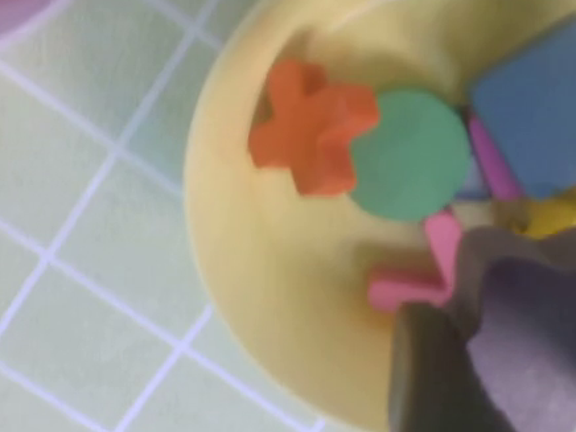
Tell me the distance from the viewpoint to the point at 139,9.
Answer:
Maybe 22.1 cm.
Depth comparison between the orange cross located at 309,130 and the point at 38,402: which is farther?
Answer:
The farther one is the point at 38,402.
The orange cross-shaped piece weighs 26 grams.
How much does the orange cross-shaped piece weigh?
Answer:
26 grams
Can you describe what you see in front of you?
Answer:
A round, pale yellow container sits on a light green surface with a grid of pale lines. Inside it are several colourful shapes, including an orange cross, a green disc, a blue square and some pink pieces. Part of a grey gripper covers the lower right.
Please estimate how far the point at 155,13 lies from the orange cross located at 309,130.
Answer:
It comes to 5.7 cm.
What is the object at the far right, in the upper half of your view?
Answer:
It is a blue, square-shaped block.
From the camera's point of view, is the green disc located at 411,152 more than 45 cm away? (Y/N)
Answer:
N
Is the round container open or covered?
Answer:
Open
